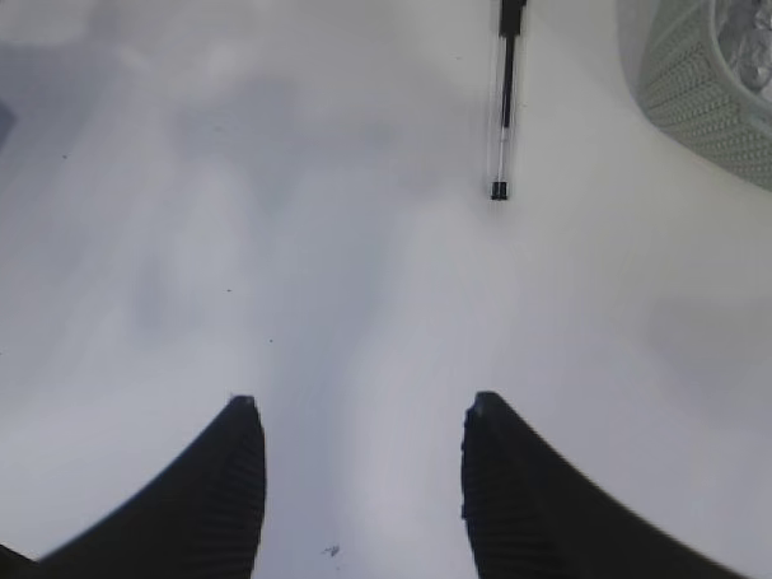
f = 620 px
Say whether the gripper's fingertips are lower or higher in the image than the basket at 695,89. lower
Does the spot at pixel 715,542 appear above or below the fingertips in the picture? below
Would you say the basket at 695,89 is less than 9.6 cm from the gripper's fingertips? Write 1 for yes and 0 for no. 0
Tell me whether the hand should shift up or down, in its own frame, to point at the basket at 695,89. up
